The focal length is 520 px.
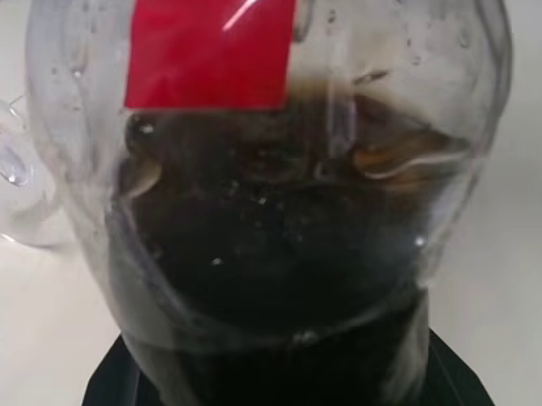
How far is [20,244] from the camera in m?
0.220

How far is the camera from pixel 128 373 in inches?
2.64

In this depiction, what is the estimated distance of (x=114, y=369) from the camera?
69mm

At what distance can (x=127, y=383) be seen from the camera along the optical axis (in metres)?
0.066

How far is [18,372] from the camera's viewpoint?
0.541 ft

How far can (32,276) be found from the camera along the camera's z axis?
0.204 metres
